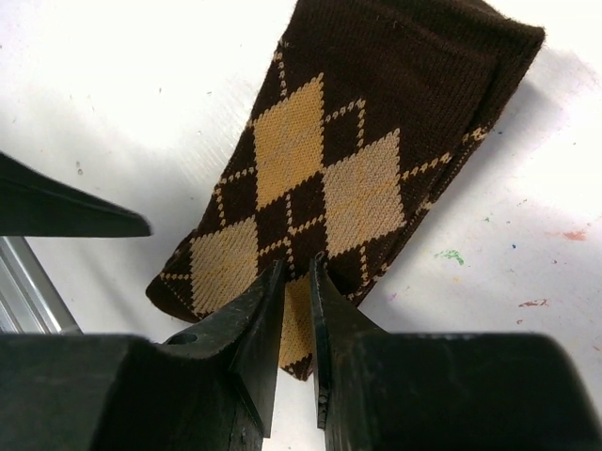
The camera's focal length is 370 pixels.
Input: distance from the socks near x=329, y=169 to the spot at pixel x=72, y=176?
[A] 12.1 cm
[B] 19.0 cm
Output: [B] 19.0 cm
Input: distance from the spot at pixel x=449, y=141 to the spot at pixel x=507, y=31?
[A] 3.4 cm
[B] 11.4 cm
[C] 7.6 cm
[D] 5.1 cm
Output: [A] 3.4 cm
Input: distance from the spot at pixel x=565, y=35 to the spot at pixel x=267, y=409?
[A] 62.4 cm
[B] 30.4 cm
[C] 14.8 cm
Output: [C] 14.8 cm
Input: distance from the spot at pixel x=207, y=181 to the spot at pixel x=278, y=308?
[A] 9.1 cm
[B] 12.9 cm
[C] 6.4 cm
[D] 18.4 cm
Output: [A] 9.1 cm
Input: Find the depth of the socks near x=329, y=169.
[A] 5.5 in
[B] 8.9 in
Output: [A] 5.5 in
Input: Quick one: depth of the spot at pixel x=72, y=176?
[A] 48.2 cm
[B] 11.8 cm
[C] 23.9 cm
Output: [C] 23.9 cm
